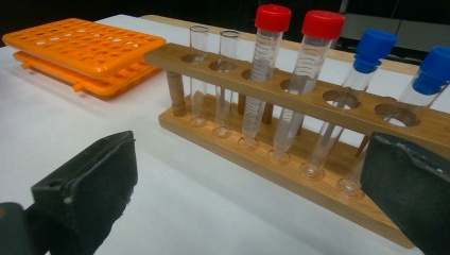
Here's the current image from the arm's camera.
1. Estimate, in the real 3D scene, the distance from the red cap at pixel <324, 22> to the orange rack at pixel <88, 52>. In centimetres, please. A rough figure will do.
30 centimetres
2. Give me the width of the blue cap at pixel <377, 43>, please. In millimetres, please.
14 millimetres
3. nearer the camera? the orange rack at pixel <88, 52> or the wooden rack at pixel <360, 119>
the wooden rack
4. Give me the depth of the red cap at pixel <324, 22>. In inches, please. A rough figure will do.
5 inches
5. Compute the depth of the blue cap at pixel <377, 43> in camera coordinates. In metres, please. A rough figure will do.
0.12 metres
